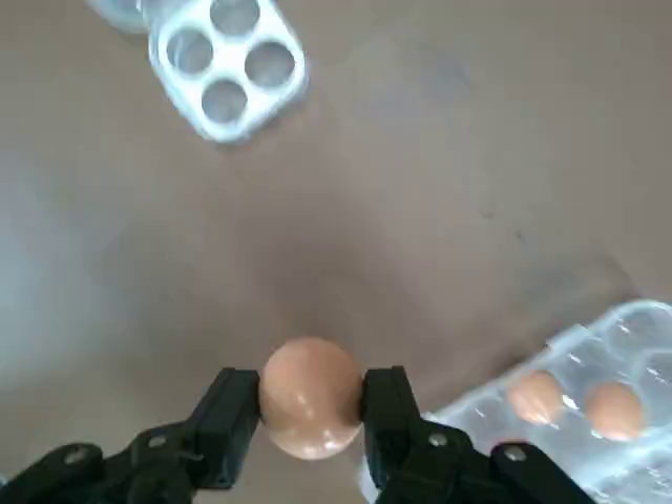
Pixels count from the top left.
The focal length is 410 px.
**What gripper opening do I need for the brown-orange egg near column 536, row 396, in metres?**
0.041

